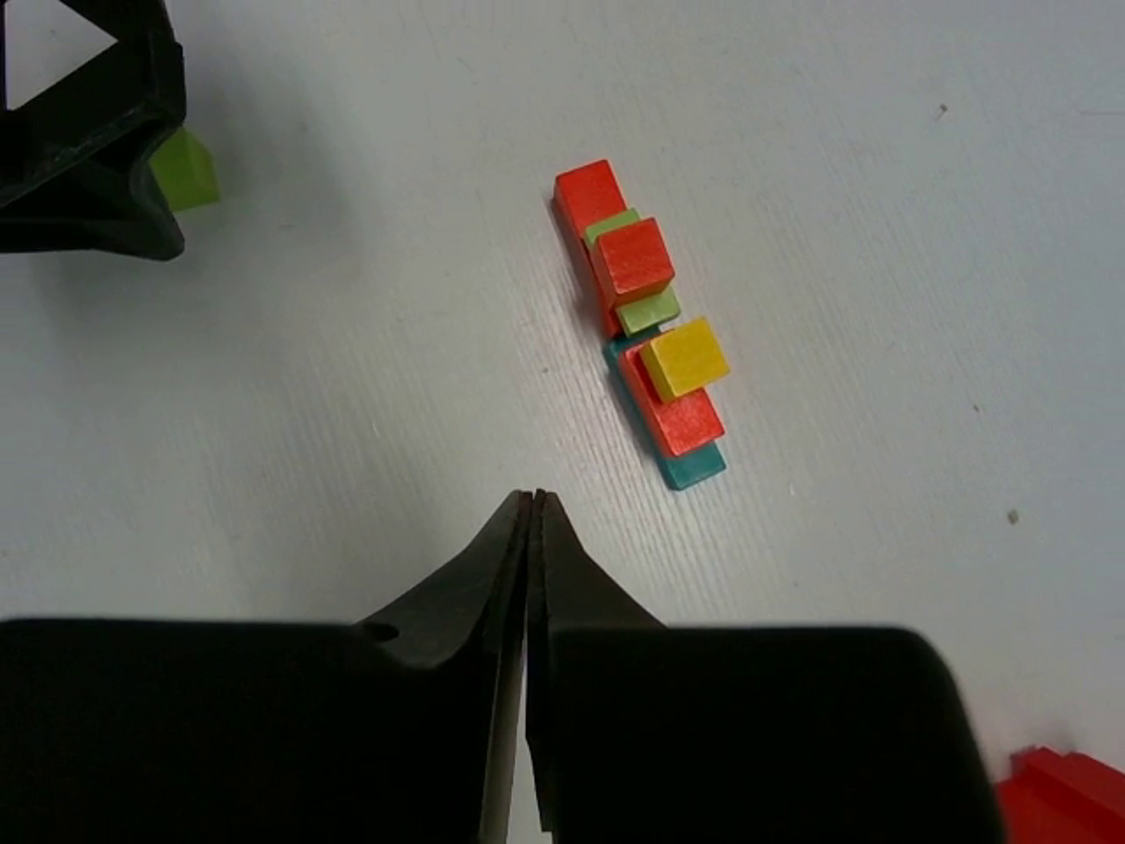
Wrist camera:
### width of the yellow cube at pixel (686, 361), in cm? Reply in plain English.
The width of the yellow cube at pixel (686, 361) is 2.9 cm.

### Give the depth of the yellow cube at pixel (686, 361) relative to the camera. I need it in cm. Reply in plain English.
Along the camera's viewing axis, the yellow cube at pixel (686, 361) is 26.4 cm out.

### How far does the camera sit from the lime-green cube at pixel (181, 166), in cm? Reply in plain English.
In this image, the depth of the lime-green cube at pixel (181, 166) is roughly 30.0 cm.

